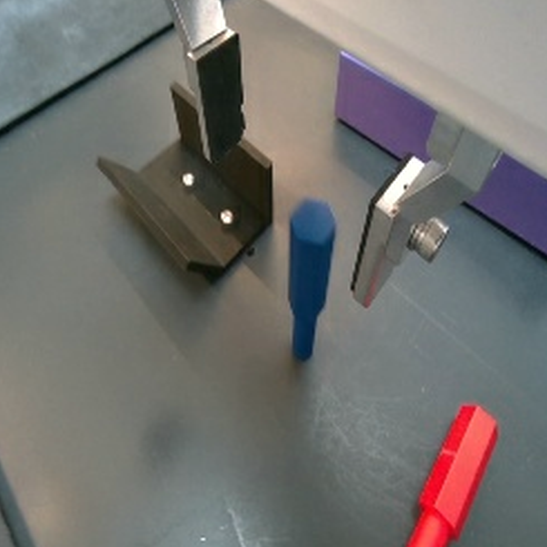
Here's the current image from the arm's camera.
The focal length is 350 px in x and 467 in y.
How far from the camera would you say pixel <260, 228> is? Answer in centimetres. I'd say 28.7 cm.
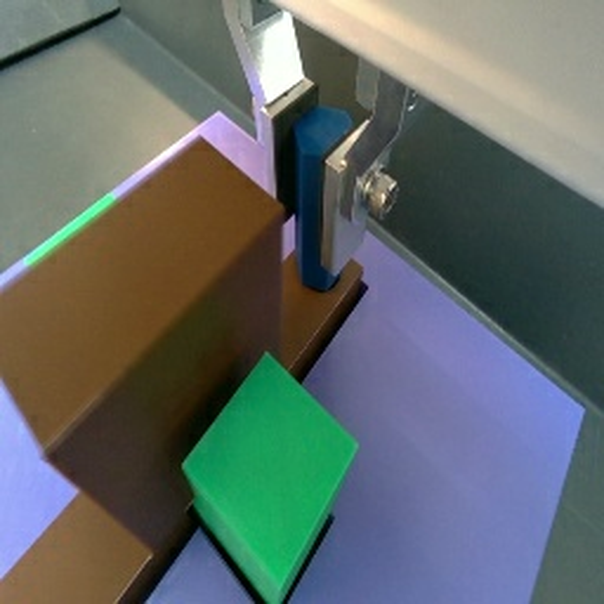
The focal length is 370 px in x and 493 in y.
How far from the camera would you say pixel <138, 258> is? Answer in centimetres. I'd say 7.5 cm.
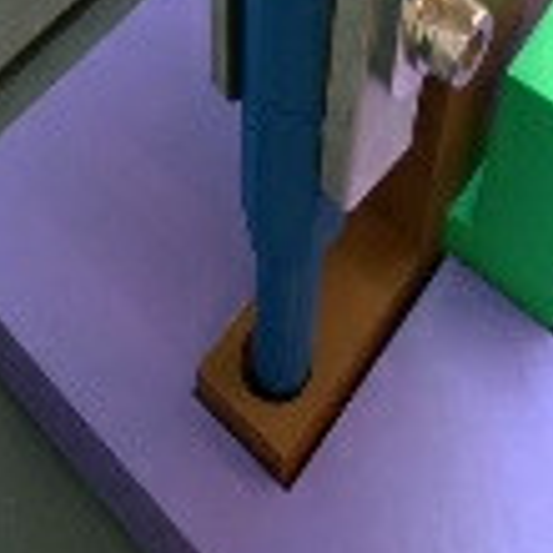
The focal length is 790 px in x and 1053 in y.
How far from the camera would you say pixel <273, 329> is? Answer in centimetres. I'd say 18.2 cm.
